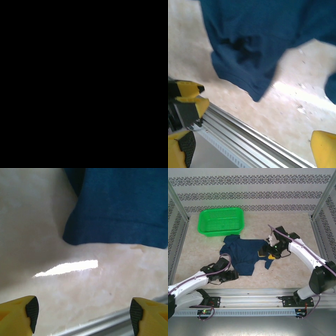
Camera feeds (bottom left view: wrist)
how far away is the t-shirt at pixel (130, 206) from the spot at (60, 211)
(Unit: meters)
0.070
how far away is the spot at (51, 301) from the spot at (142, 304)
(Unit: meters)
0.082
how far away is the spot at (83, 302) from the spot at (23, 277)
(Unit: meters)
0.069
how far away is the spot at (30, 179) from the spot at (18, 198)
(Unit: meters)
0.015
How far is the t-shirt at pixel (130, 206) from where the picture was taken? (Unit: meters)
0.134
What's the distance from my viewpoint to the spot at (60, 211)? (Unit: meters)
0.109
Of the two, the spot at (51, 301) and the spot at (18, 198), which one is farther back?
spot at (51, 301)
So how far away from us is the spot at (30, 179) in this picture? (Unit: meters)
0.094
